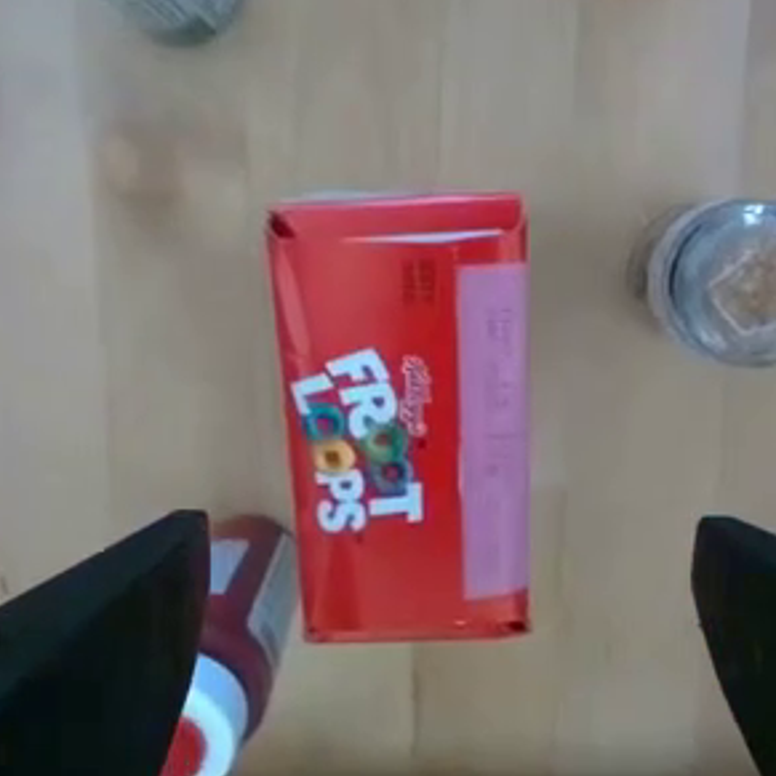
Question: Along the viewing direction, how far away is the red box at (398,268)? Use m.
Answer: 0.133 meters.

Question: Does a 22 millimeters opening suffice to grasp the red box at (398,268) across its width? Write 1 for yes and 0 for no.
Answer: 0

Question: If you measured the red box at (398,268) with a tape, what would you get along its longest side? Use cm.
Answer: 7.2 centimeters.

